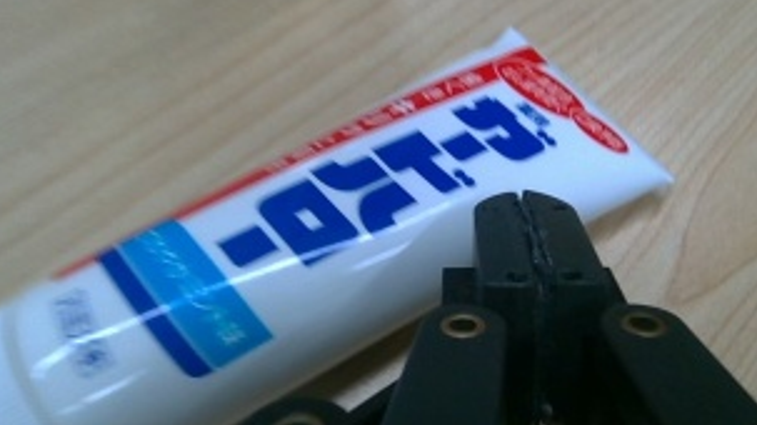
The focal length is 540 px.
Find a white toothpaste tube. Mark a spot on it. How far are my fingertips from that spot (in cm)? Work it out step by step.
Where the fingertips would meet: pixel (508, 243), depth ~ 11.4 cm
White toothpaste tube: pixel (176, 328), depth ~ 9.3 cm
Forward = object depth - fingertip depth = 9.3 - 11.4 = -2.1 cm
Right of the fingertips ~ -5.9 cm
Down from the fingertips ~ 1.3 cm
Total distance = sqrt(forward**2 + right**2 + down**2) = sqrt((-2.1)**2 + (-5.9)**2 + 1.3**2) = 6.4 cm
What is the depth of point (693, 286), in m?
0.13
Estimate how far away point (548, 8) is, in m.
0.17
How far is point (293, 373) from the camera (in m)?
0.10
